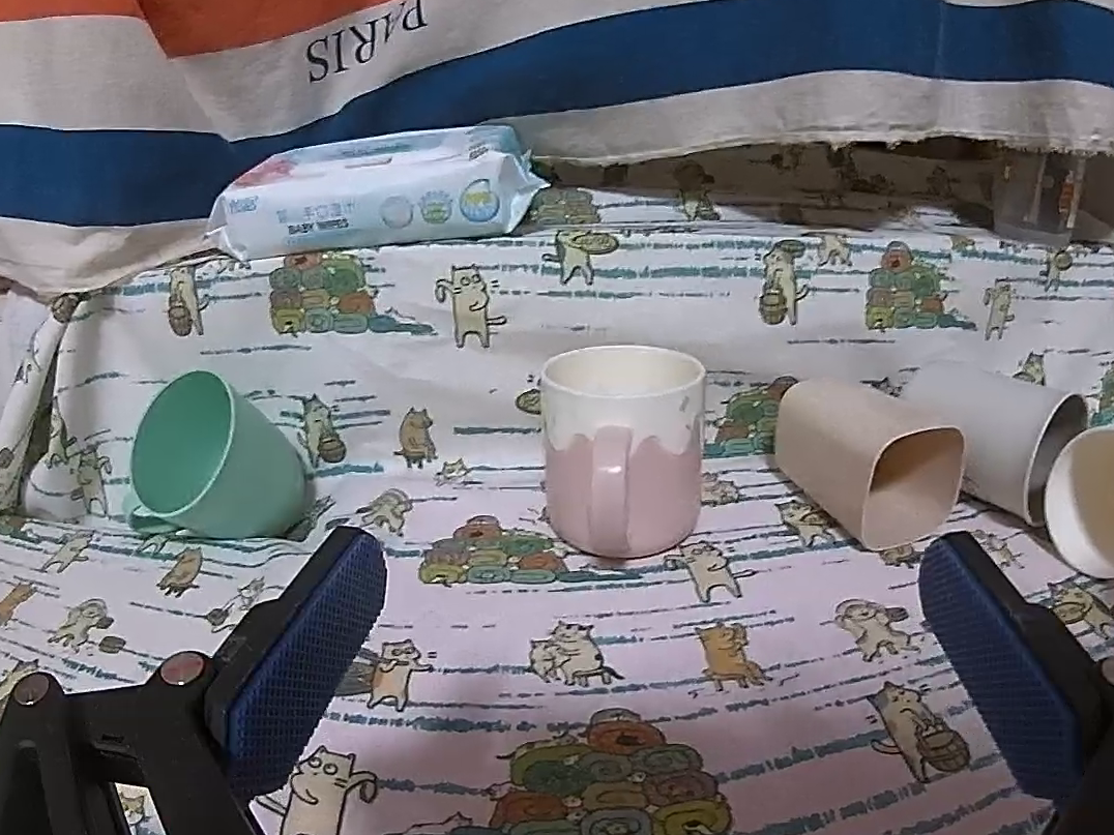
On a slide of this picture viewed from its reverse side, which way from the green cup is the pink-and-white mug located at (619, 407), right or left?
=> left
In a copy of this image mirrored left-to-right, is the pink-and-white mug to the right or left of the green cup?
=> left
